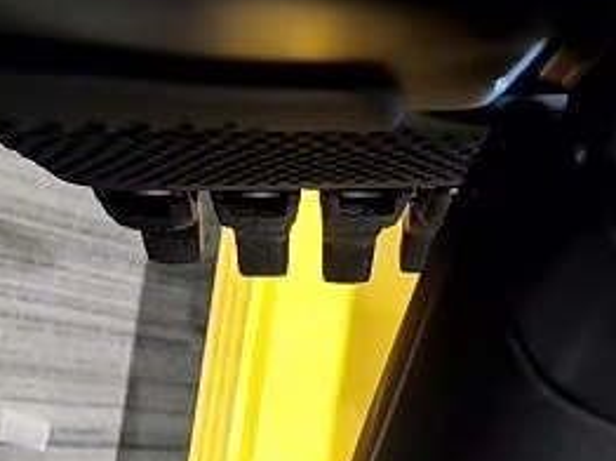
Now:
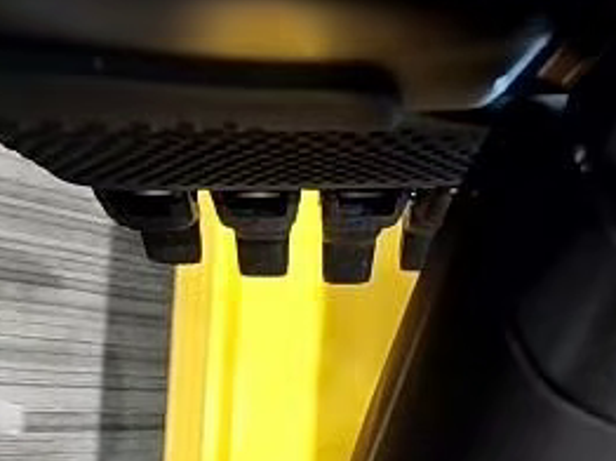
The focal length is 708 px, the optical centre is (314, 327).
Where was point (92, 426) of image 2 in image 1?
[113, 444]
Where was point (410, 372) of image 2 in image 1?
on the gripper
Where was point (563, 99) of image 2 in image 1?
on the gripper
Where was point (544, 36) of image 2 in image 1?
on the gripper
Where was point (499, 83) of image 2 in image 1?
on the gripper
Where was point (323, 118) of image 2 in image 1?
on the gripper
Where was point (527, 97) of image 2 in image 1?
on the gripper
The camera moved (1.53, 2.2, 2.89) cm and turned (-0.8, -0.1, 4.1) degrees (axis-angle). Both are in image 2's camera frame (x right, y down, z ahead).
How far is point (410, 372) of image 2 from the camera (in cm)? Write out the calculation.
Match in image 1: it moves with the camera, so can't triangulate
Depth ≈ 6.5 cm
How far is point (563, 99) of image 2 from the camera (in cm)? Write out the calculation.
Match in image 1: it moves with the camera, so can't triangulate
Depth ≈ 6.5 cm
